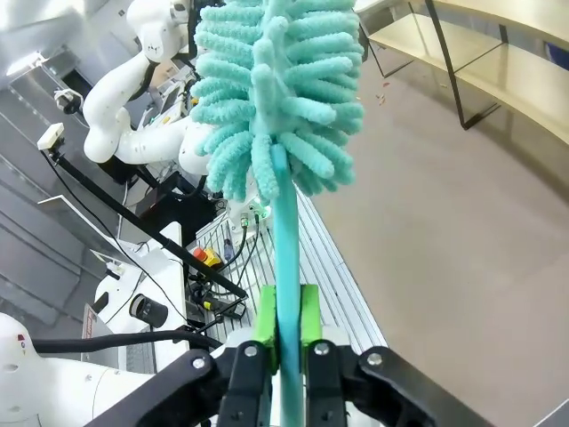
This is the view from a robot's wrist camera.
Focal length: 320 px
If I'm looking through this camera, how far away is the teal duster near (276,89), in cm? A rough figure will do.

10cm

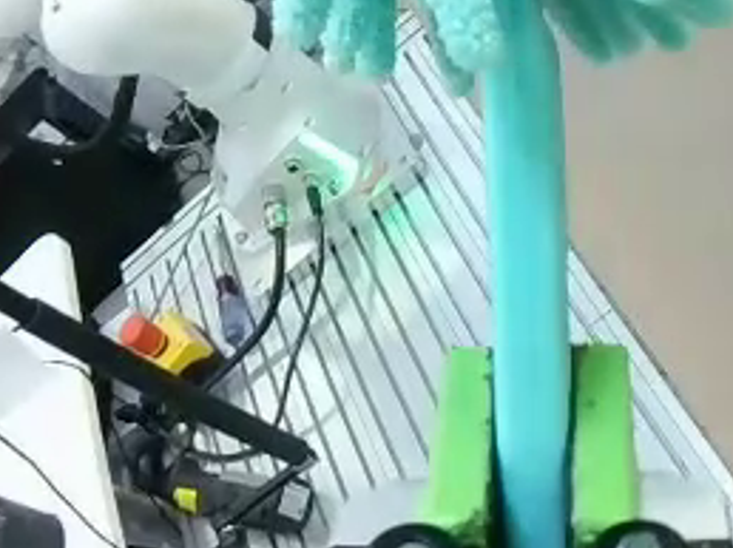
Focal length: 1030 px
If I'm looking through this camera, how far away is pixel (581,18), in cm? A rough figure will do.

11cm

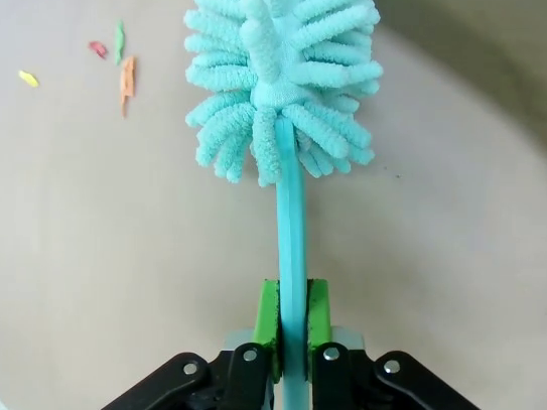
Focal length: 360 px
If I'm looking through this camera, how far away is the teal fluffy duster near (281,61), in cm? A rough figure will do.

11cm

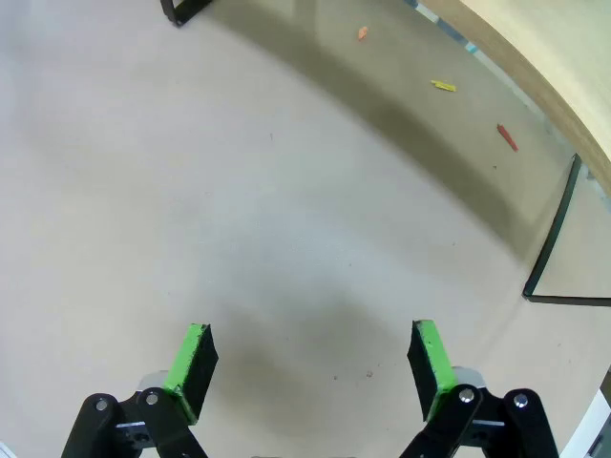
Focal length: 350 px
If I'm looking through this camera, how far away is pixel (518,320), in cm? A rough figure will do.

27cm

